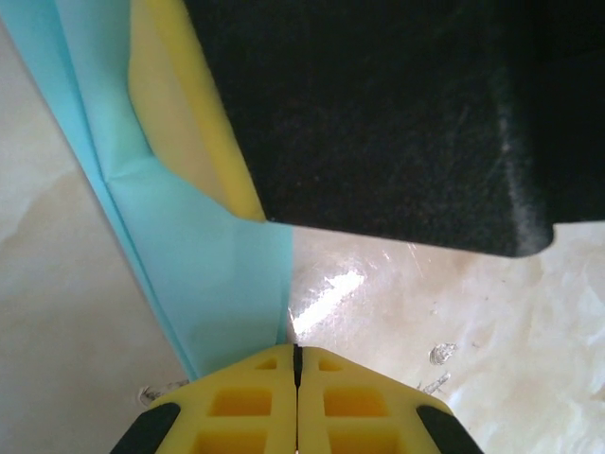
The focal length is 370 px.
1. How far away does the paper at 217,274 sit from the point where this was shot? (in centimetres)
Approximately 8.8 centimetres
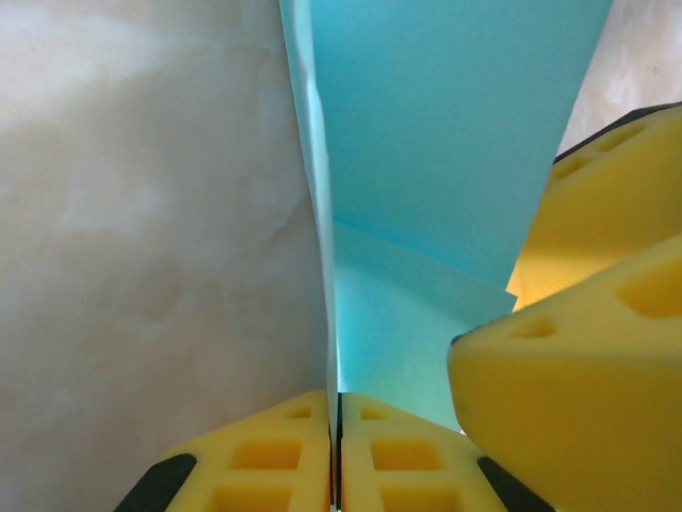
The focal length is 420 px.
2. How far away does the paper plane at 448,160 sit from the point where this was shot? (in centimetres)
Approximately 9.5 centimetres
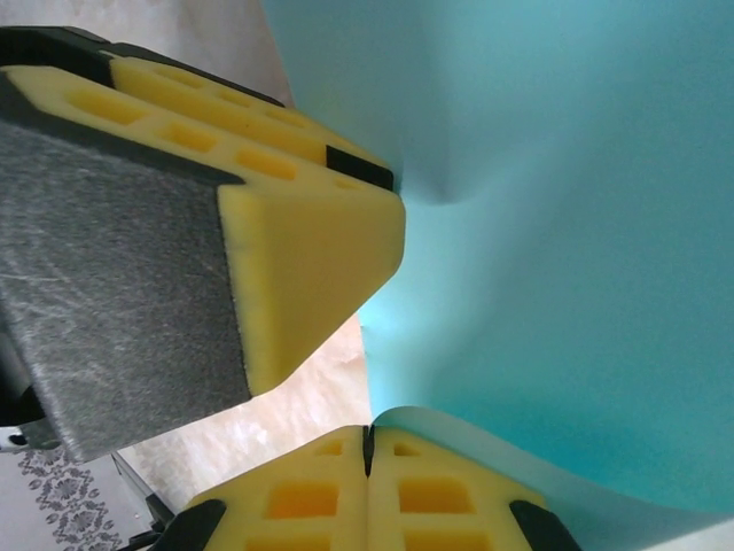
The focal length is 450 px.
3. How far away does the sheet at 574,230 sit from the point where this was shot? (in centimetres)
Approximately 7.8 centimetres
